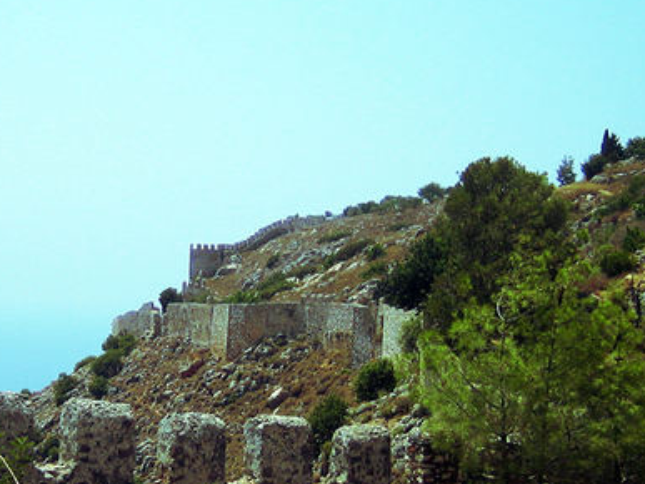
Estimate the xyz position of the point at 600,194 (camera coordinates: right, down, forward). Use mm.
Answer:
(13752, -2306, 58956)

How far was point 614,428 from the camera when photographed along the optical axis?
1493 centimetres

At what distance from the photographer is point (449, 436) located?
14.4 meters

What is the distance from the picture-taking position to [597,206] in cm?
5610

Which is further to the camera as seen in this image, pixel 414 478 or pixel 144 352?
pixel 144 352

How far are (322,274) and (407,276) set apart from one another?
27.5m

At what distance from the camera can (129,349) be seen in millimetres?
69115

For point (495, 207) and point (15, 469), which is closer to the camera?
point (15, 469)

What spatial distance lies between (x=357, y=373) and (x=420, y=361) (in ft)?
93.1

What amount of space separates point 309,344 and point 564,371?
36.3 metres

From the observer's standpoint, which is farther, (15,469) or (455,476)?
(455,476)

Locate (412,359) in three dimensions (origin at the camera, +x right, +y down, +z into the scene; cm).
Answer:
(144, 190, 1881)

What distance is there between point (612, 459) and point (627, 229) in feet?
113

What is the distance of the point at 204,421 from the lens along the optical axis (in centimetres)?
1308

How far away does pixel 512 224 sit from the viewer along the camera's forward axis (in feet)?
133

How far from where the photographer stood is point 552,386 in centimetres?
1450

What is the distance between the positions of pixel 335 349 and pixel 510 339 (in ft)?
113

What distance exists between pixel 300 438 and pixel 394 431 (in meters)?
15.0

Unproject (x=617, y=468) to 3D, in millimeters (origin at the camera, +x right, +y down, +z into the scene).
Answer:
(3775, 2906, 15076)

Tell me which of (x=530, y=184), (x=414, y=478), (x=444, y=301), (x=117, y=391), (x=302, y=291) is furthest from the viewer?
(x=302, y=291)

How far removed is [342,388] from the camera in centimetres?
4390

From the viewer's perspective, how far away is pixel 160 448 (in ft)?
43.4

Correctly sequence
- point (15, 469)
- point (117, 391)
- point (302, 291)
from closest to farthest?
point (15, 469) < point (117, 391) < point (302, 291)
